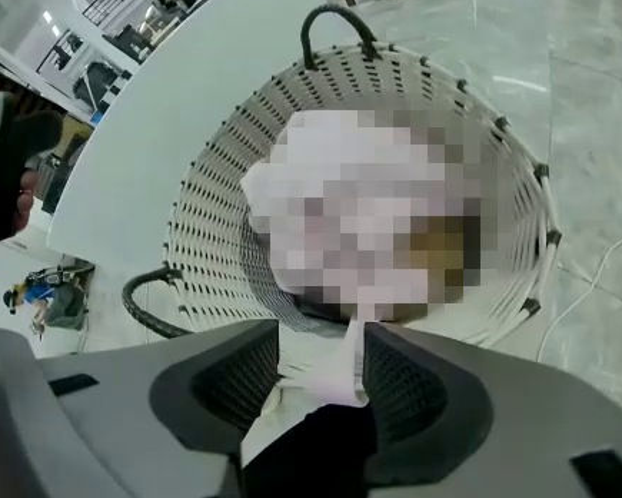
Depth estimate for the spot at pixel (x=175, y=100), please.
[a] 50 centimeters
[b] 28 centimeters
a
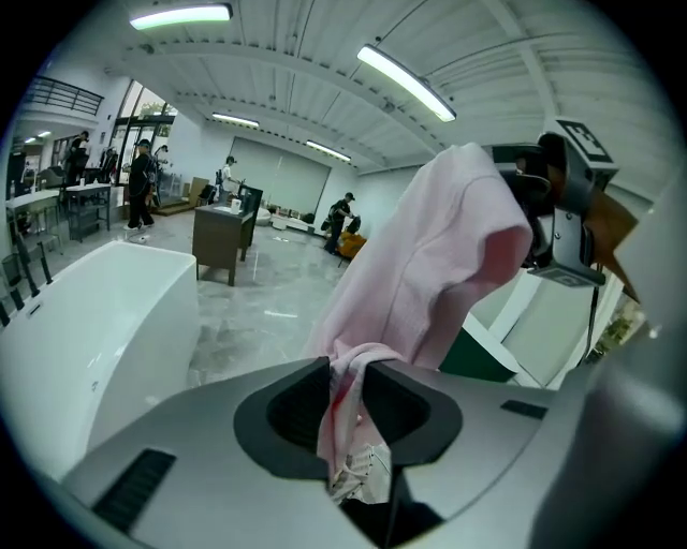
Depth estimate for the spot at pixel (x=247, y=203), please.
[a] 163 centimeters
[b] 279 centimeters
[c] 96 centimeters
a
